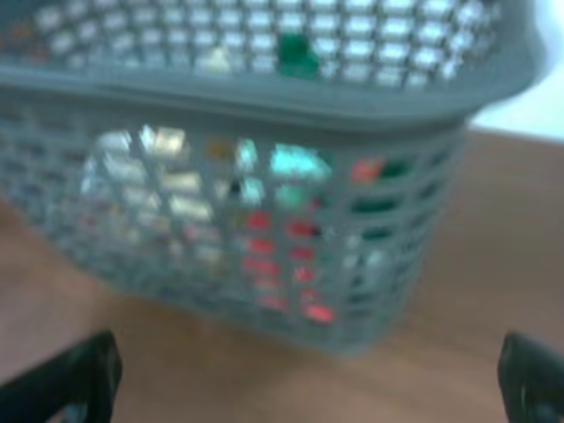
the basket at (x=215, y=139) alignment move from the gripper's centerline: 4.5 cm left, 2.8 cm up
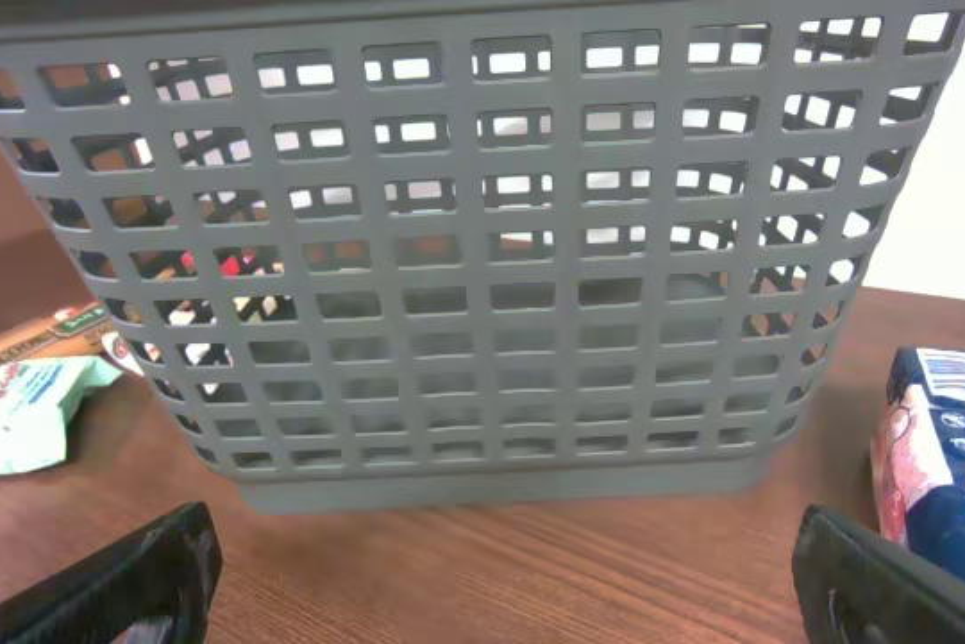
the basket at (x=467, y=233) alignment move from the gripper's centerline: 1.5 cm left, 1.4 cm up
